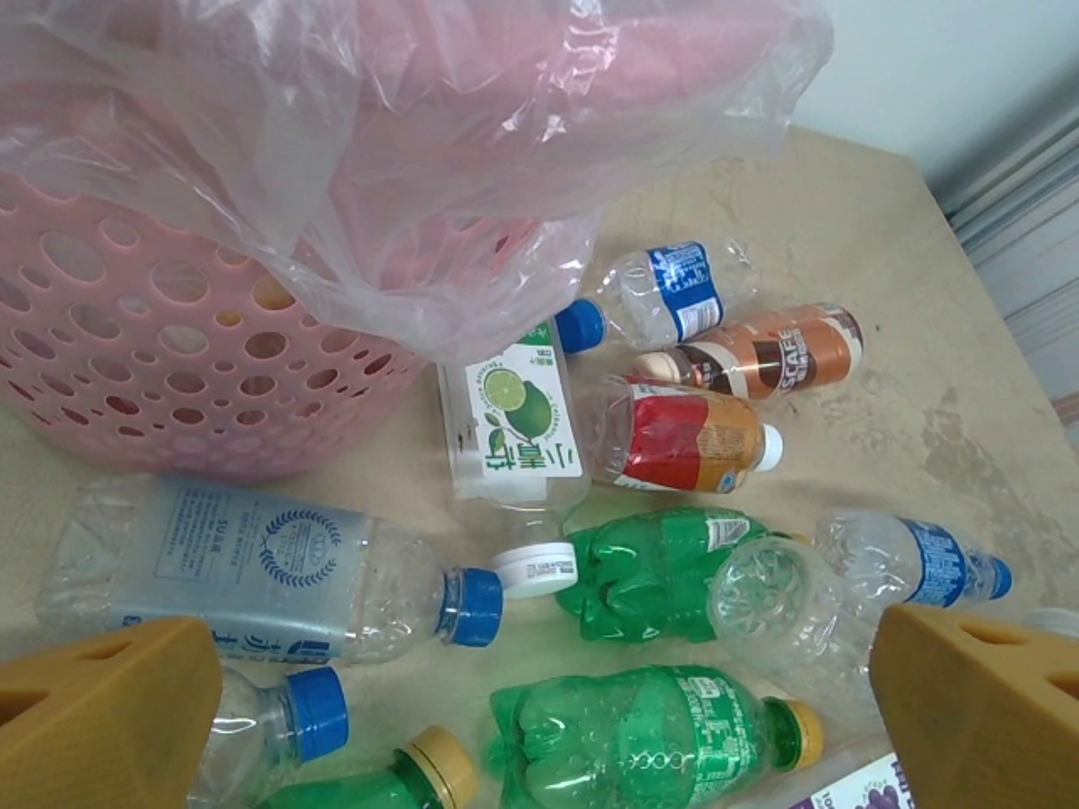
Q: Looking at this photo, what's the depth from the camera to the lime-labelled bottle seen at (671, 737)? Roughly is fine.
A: ~262 millimetres
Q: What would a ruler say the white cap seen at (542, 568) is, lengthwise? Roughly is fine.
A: ~35 millimetres
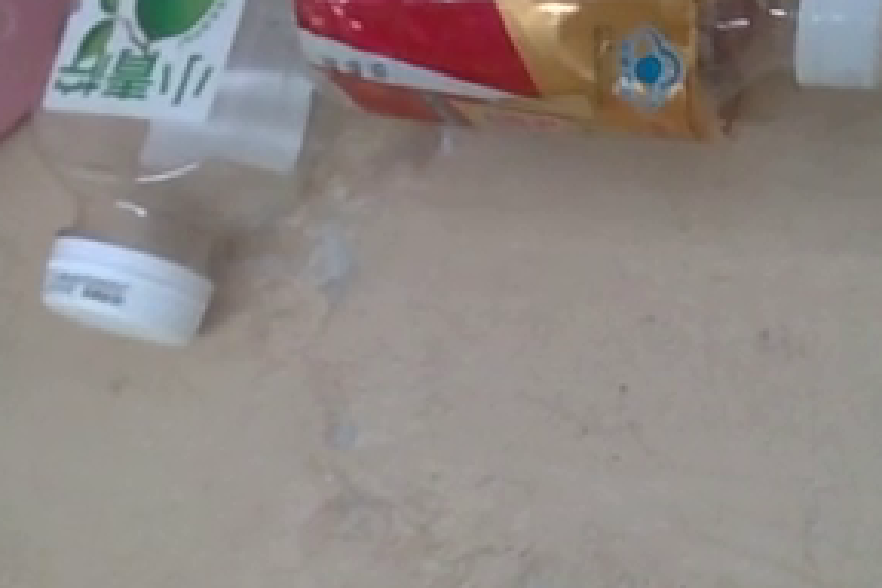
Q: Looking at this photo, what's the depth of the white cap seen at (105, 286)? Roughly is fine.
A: ~288 millimetres
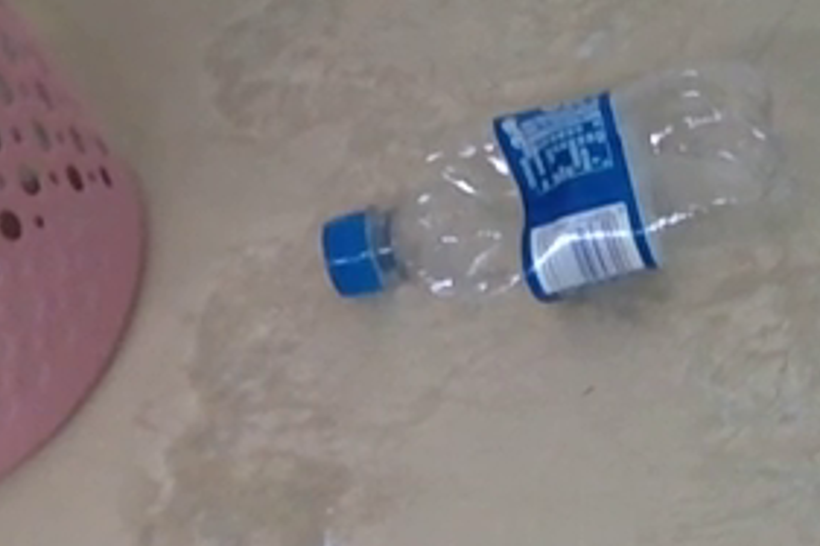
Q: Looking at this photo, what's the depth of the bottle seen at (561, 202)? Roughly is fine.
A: ~371 millimetres
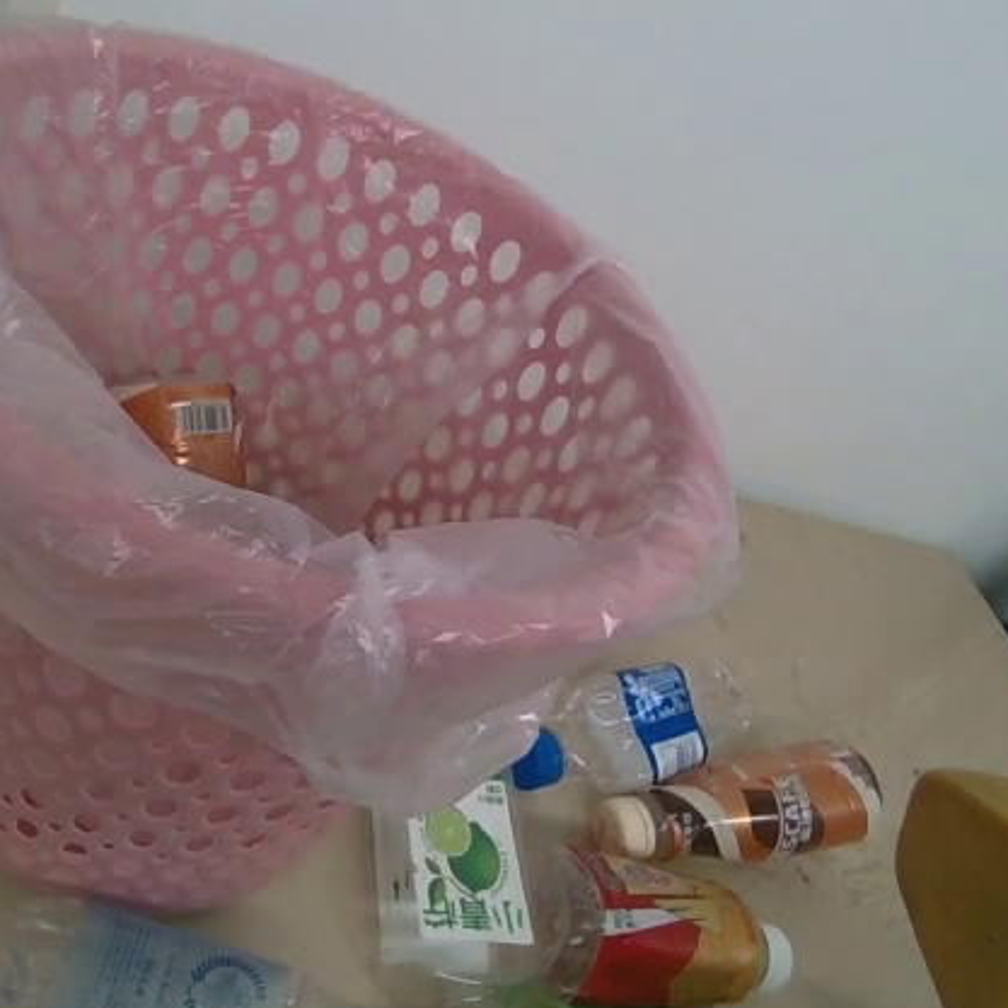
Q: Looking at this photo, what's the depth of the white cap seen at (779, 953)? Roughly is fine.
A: ~438 millimetres
